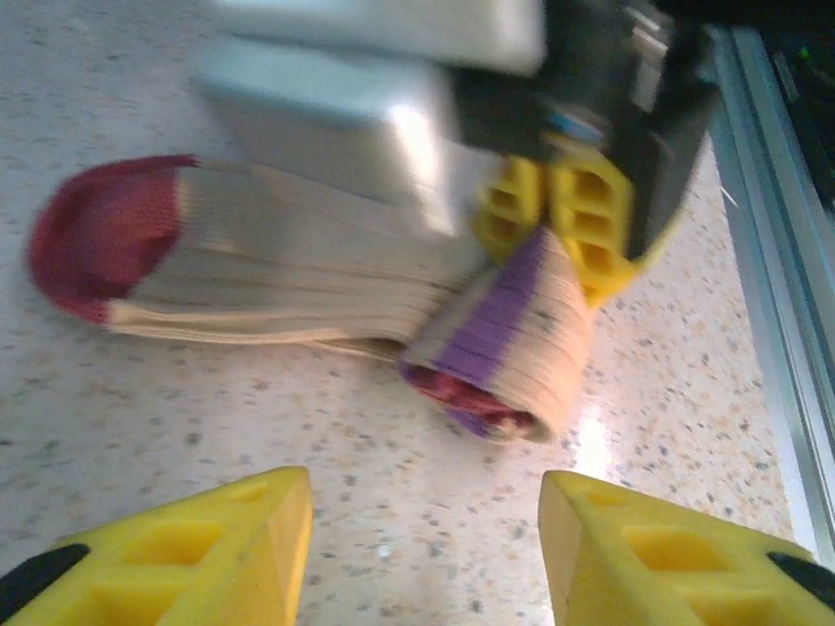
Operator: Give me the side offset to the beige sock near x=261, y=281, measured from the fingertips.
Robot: 56 millimeters to the left
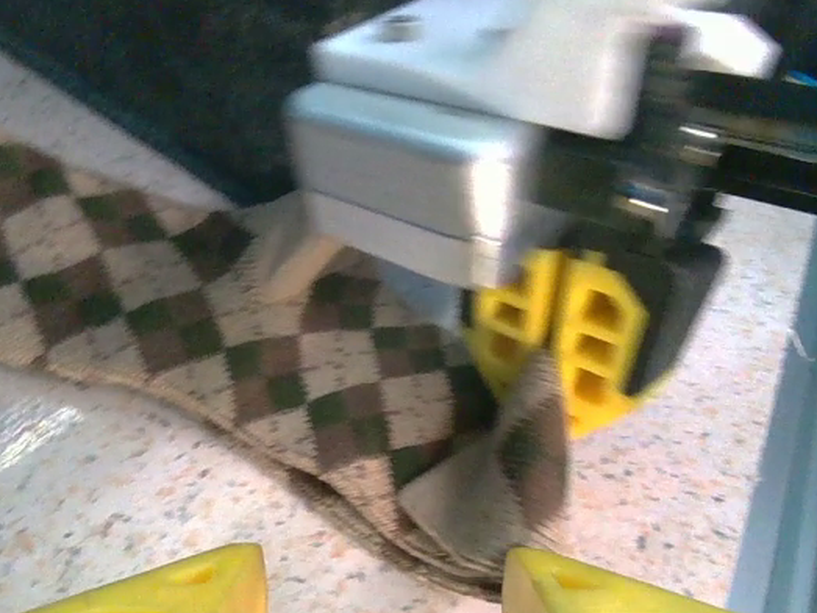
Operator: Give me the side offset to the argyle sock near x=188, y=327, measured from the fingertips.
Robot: 58 millimeters to the left
